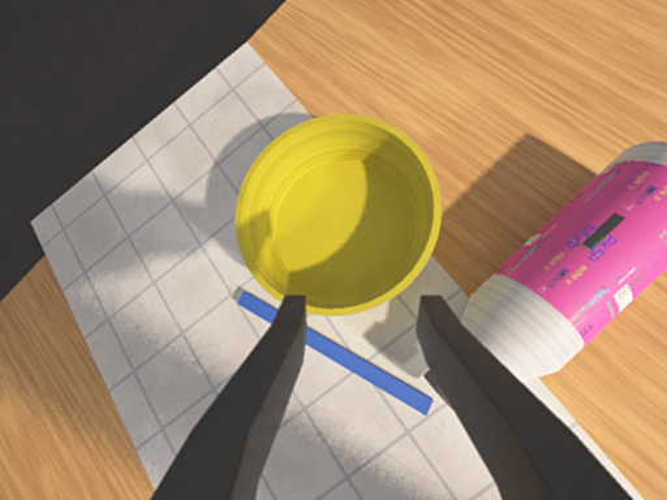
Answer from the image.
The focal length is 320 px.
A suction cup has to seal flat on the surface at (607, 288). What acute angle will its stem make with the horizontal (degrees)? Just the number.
72

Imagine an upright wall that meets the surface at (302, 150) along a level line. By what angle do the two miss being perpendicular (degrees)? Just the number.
78

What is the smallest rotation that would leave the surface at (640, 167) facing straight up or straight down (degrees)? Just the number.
44

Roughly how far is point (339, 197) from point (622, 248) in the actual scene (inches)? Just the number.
6.7

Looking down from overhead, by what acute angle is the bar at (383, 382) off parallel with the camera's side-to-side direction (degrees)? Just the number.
28

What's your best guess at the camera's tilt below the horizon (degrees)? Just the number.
75

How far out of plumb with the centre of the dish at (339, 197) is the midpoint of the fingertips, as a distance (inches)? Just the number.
2.7

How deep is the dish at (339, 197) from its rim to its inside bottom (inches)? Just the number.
1.6

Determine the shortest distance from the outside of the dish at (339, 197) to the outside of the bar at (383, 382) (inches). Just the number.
0.8

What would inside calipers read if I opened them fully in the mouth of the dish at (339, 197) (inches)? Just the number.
4.9

